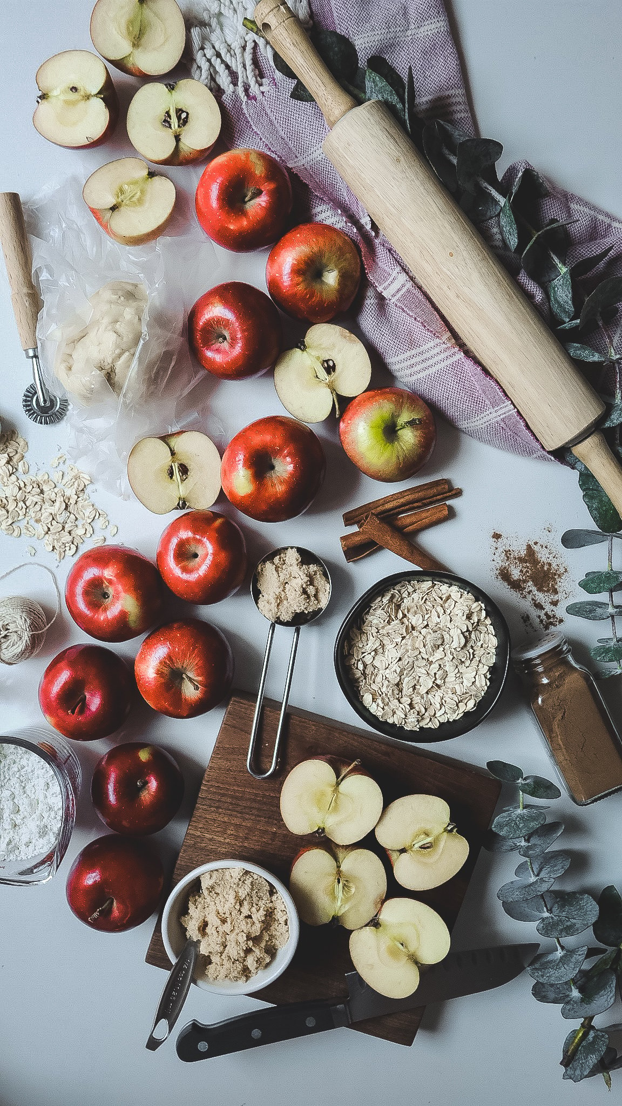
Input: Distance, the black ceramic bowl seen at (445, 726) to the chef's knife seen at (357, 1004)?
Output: My estimate is 0.22 m.
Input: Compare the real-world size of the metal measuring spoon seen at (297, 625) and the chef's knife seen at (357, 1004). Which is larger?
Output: Looks like the chef's knife.
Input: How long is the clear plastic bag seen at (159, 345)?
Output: I make the clear plastic bag seen at (159, 345) about 0.25 m.
